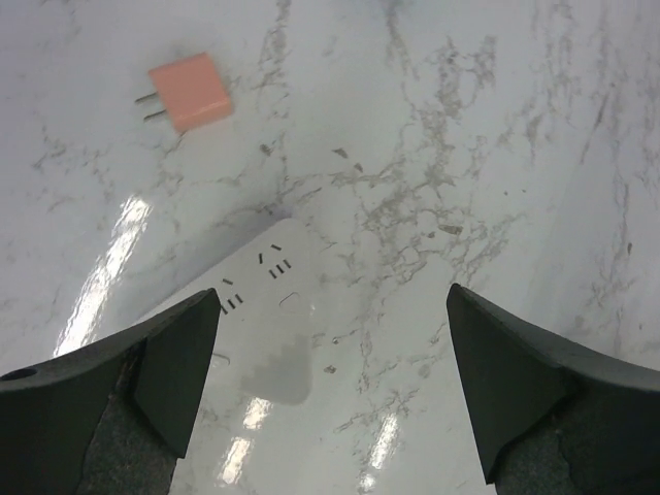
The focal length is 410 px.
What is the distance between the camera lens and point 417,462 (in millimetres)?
379

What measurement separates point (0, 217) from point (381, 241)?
0.276 meters

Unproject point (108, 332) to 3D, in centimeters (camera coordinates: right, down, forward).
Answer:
(-16.4, 6.0, 28.9)

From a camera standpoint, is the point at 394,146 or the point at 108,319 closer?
the point at 108,319

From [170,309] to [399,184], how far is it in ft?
0.880

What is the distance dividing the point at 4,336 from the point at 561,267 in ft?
1.596

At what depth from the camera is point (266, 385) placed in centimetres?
28.1

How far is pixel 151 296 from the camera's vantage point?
0.297m

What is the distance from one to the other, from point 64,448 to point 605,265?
50.9 centimetres

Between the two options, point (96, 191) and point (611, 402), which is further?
point (96, 191)

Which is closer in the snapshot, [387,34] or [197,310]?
[197,310]

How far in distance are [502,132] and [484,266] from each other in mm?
131

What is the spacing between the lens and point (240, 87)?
1.014 ft

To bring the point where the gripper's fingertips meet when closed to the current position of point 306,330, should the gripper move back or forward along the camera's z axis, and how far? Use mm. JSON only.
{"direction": "forward", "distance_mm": 142}

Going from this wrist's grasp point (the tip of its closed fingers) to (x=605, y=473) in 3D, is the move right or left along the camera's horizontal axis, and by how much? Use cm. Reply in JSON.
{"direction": "right", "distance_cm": 4.6}

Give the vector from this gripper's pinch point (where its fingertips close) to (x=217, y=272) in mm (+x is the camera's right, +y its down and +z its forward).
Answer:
(-81, -2, 133)

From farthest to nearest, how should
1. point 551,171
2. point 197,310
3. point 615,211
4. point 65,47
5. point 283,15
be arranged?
point 615,211 → point 551,171 → point 283,15 → point 65,47 → point 197,310

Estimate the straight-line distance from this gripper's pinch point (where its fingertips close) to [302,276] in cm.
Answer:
14.7

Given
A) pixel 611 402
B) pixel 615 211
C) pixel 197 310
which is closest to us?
pixel 611 402

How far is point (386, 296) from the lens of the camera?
35.9 centimetres

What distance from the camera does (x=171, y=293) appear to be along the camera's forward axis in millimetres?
301

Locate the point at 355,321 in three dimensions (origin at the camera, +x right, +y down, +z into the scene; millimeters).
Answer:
(17, 63, 350)

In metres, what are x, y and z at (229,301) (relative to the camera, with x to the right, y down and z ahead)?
(-0.074, 0.037, 0.281)

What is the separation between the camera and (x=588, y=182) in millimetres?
428

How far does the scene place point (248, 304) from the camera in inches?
11.17

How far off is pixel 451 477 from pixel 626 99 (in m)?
0.443

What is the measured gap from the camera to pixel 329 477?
1.151ft
